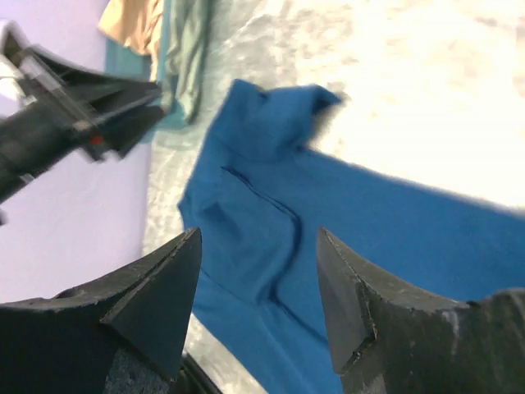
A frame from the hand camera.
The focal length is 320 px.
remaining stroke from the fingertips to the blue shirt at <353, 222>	10.3 centimeters.
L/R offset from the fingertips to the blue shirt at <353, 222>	8.7 centimeters right.
